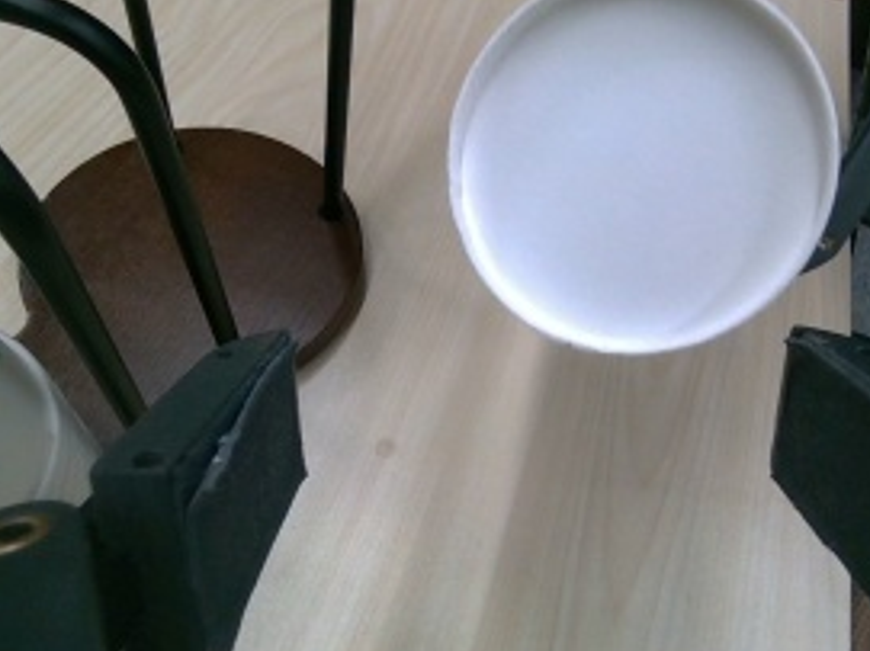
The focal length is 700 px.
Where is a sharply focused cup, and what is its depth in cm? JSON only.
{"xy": [643, 149], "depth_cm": 9.8}
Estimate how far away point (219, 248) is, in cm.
23.0
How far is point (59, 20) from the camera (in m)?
0.11
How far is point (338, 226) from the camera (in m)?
0.24
